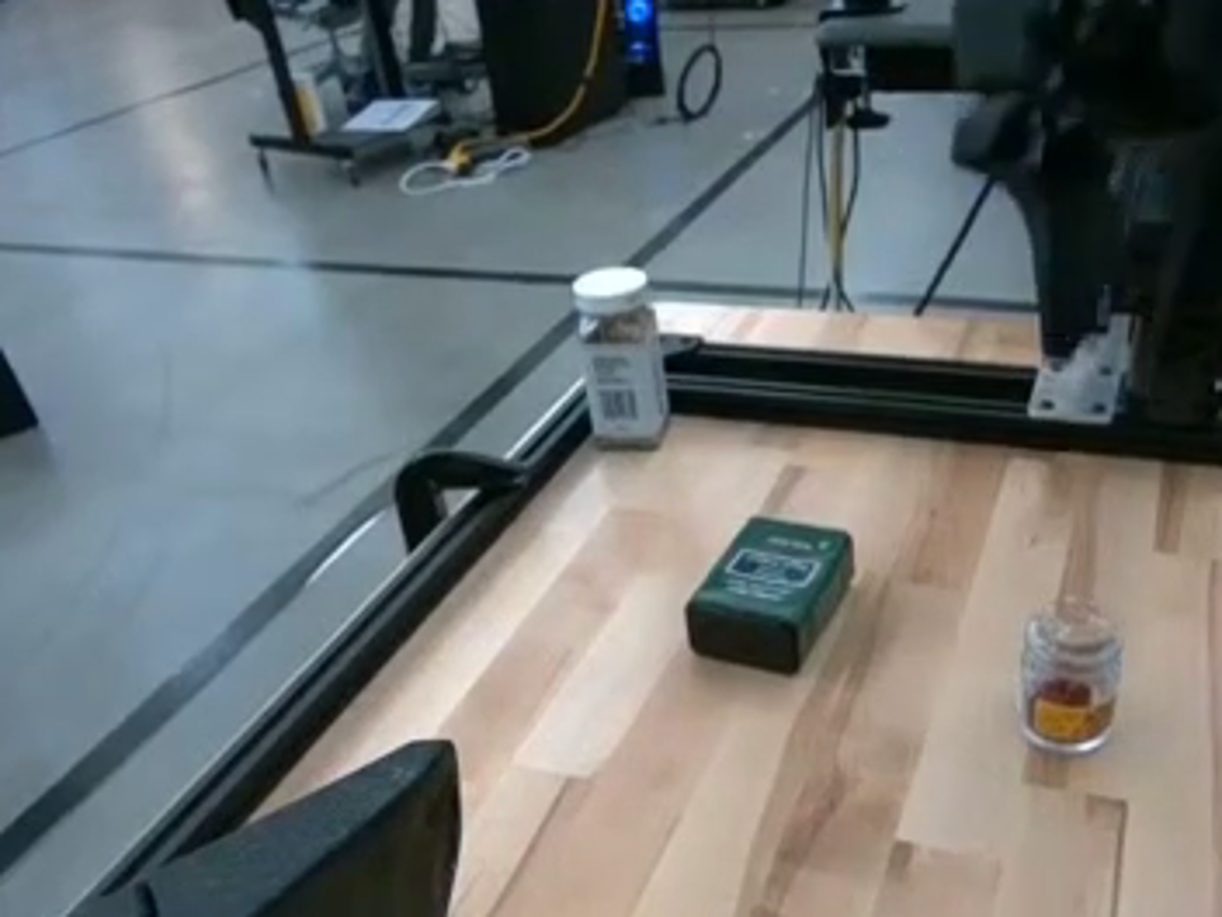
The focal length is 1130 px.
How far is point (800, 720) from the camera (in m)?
0.512
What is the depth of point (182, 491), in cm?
251.2
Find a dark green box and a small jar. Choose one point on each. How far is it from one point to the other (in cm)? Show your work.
Dark green box: pixel (762, 606), depth: about 53.2 cm
Small jar: pixel (1070, 644), depth: about 45.5 cm
Gap across the image: about 12.5 cm
Depth gap = 53.2 - 45.5 = 7.7 cm
Total distance = sqrt(gap across the image^2 + depth gap^2) = sqrt(12.5^2 + 7.7^2) = 14.7 cm
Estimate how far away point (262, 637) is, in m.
2.055
